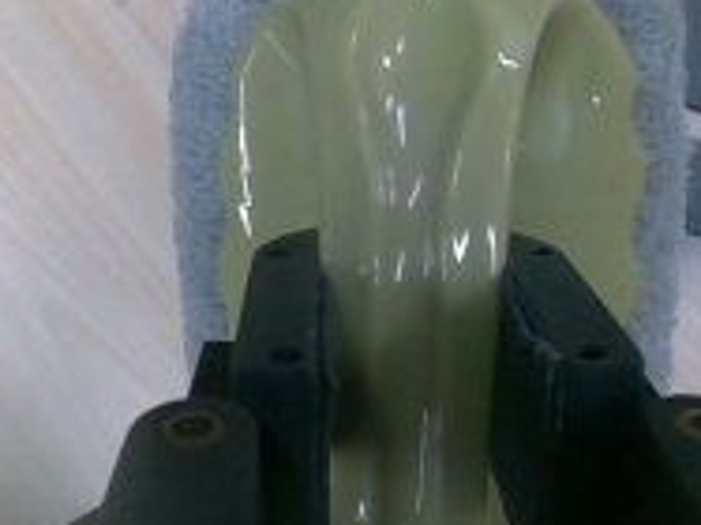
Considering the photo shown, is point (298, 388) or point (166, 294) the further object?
point (166, 294)

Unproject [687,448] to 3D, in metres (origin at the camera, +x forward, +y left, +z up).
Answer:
(0.069, -0.028, -0.015)

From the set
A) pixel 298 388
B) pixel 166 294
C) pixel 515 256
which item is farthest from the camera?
pixel 166 294

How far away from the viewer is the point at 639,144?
12.3 cm

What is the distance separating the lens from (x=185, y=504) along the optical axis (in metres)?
0.062

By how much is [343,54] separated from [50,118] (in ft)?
0.590

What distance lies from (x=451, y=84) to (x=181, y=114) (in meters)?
0.057

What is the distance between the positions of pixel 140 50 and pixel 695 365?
0.627 feet

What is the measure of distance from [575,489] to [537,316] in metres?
0.017

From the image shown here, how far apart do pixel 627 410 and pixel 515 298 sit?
0.058 ft

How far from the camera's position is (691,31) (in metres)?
0.231

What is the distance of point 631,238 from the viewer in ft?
0.412

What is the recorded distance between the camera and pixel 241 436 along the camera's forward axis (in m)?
0.070

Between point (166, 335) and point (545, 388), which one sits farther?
point (166, 335)

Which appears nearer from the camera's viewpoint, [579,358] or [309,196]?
[579,358]

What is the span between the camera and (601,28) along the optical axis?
11.4 cm

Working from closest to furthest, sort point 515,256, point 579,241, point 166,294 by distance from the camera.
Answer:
1. point 515,256
2. point 579,241
3. point 166,294

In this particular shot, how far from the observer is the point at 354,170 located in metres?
0.094

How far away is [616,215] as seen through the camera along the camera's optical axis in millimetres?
123

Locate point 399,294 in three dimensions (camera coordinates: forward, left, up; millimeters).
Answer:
(93, -5, -4)

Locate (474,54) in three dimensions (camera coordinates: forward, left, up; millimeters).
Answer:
(94, -14, 24)

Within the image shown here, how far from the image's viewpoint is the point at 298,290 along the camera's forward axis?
89mm
